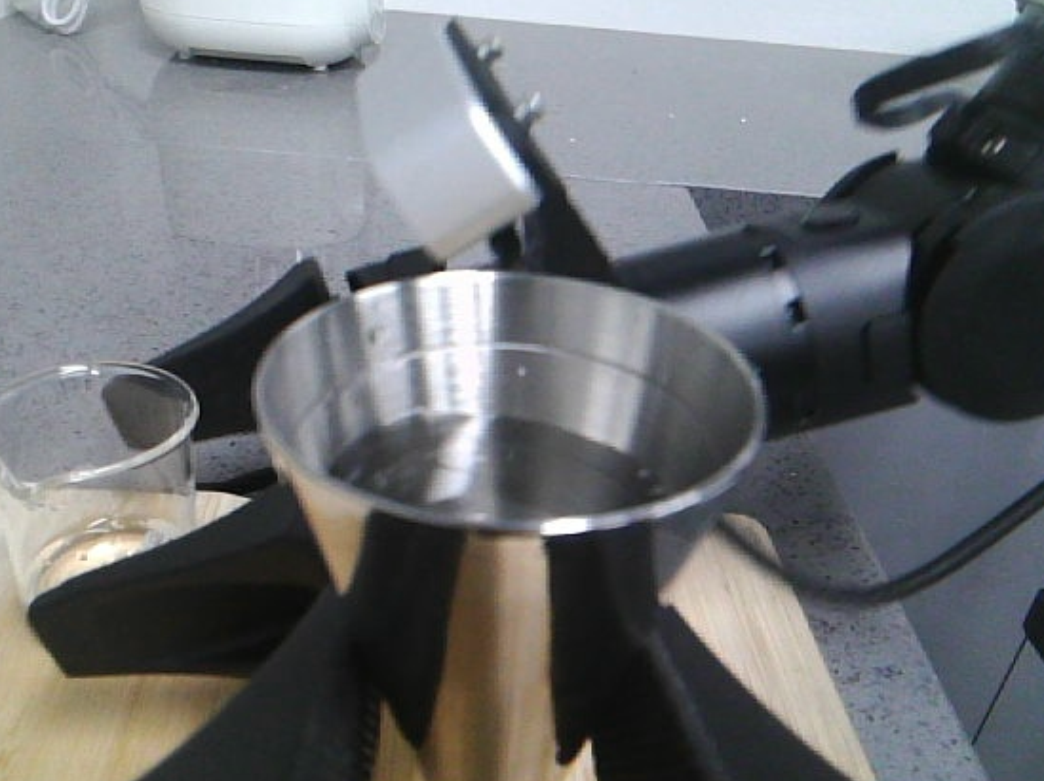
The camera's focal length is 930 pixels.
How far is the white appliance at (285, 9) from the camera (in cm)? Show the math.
Actual size: about 21.2 cm
Endpoints: (143, 9), (383, 9)
Size in pixels = 383 - 143 = 240 px
Distance = focal length * actual size / size in pixels = 930 * 21.2 / 240 = 82.2 cm
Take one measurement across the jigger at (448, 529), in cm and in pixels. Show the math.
Actual size: about 4.0 cm
Endpoints: (263, 433), (648, 632)
Size in pixels = sqrt((648 - 263)^2 + (632 - 433)^2) = 433 px
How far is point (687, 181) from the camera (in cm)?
68.4
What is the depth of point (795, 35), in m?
1.20
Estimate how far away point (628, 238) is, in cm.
57.6
